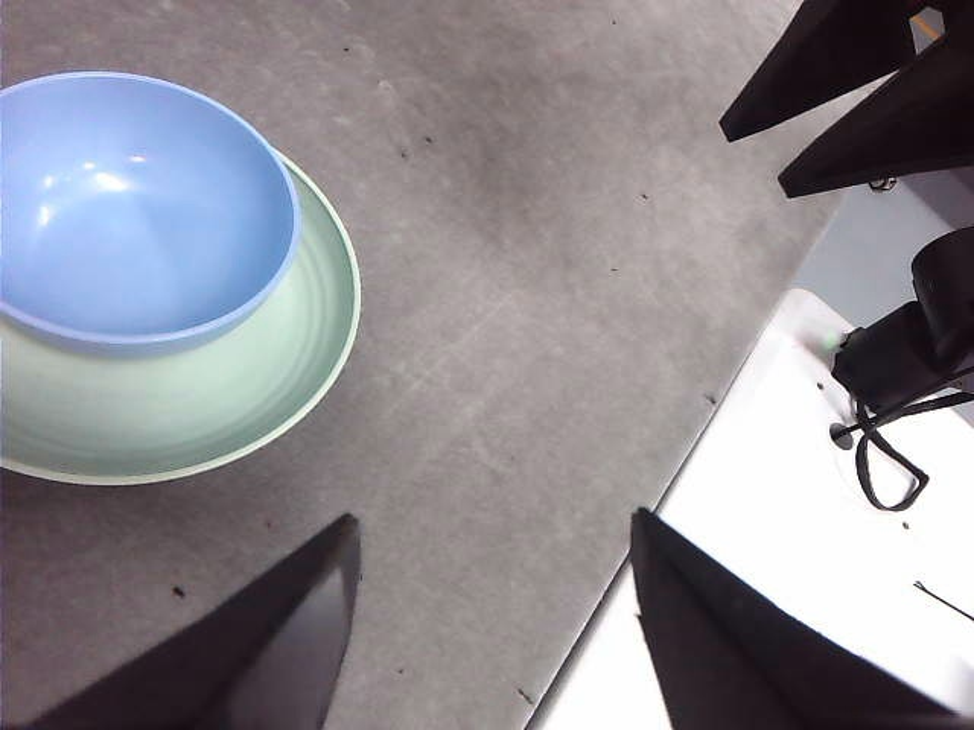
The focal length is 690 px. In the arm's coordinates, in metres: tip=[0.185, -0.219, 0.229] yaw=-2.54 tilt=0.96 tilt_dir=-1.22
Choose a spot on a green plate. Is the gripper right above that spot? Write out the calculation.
Green plate: pixel (89, 418)
Spot straight below the gripper: (337, 685)
Offset right in the picture ≈ -0.112 m
Offset up in the picture ≈ 0.086 m
Picture right, in the arm's axes = (cos(yaw), sin(yaw)) = (cos(-2.54), sin(-2.54)) = (-0.824, -0.566)
Picture up, in the arm's axes = (-sin(yaw), cos(yaw)) = (0.566, -0.824)
Move = offset right * picture right + offset up * picture up = -0.112 * (-0.824, -0.566) + 0.086 * (0.566, -0.824) = (0.141, -0.007) m
Goal = tip + move = (0.185, -0.219) + (0.141, -0.007) = (0.326, -0.226) m
Distance to move = sqrt(0.141^2 + (-0.007)^2) = 0.141 m
Lined up (within 0.02 m)? 0.141 >= 0.02, so no
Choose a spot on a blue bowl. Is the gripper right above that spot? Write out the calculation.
Blue bowl: pixel (149, 224)
Spot straight below the gripper: (337, 685)
Offset right in the picture ≈ -0.110 m
Offset up in the picture ≈ 0.177 m
Picture right, in the arm's axes = (cos(yaw), sin(yaw)) = (cos(-2.54), sin(-2.54)) = (-0.824, -0.566)
Picture up, in the arm's axes = (-sin(yaw), cos(yaw)) = (0.566, -0.824)
Move = offset right * picture right + offset up * picture up = -0.110 * (-0.824, -0.566) + 0.177 * (0.566, -0.824) = (0.191, -0.084) m
Goal = tip + move = (0.185, -0.219) + (0.191, -0.084) = (0.376, -0.303) m
Distance to move = sqrt(0.191^2 + (-0.084)^2) = 0.209 m
Lined up (within 0.02 m)? 0.209 >= 0.02, so no
